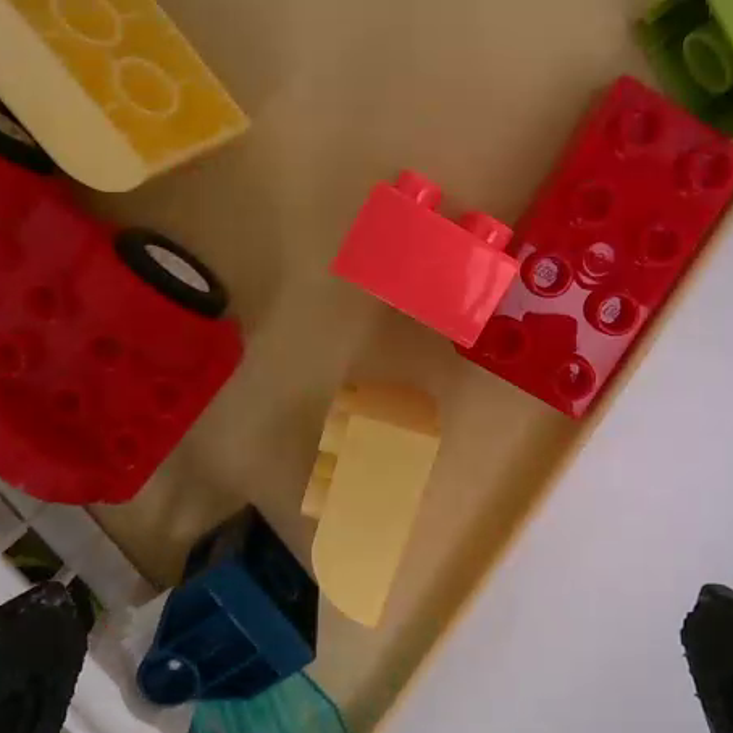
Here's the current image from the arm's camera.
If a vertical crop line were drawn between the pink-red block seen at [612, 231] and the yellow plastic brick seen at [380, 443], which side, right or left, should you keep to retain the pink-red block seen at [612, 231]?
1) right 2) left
1
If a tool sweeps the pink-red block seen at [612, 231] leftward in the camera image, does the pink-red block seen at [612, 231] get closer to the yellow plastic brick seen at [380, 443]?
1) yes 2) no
1
